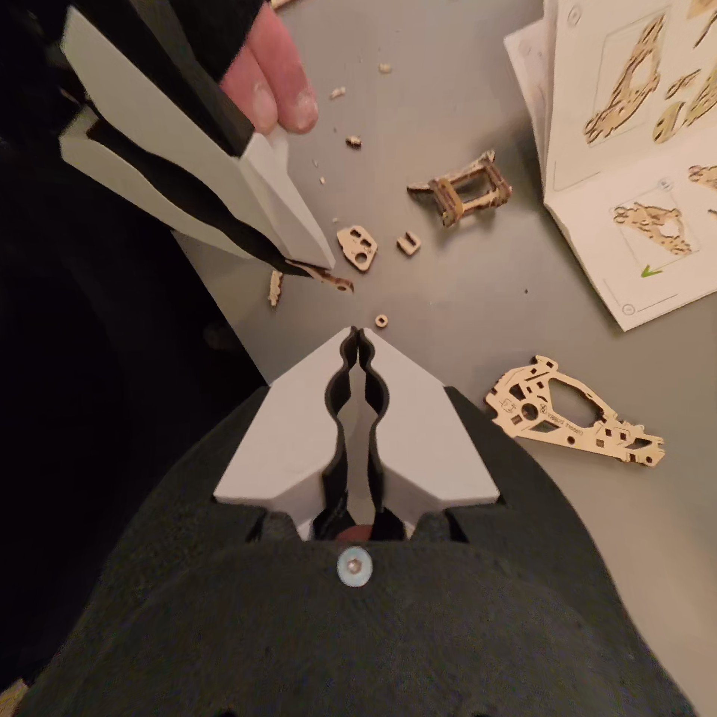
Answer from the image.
Input: Please compute the straight-line distance between the open booklet @ column 640, row 155 and the teardrop plate @ column 357, row 248.
a) 65.3 centimetres b) 9.1 centimetres c) 33.9 centimetres d) 17.6 centimetres
Output: d
Input: Estimate the distance from the camera to the teardrop plate @ column 357, row 248.
a) 12.9 centimetres b) 19.8 centimetres
Output: b
Input: please estimate depth for the open booklet @ column 640, row 155
a) 37.3 centimetres b) 78.2 centimetres c) 17.8 centimetres
Output: c
Input: how far apart the point at column 386, row 13 and the point at column 132, row 5
a) 24.3 centimetres b) 16.8 centimetres
Output: a
Input: I want to know how far the point at column 65, row 538 is from the camera.
a) 19.3 centimetres b) 31.3 centimetres
Output: a
Input: What's the camera depth reading for the point at column 653, row 89?
a) 30.8 centimetres b) 15.9 centimetres
Output: b
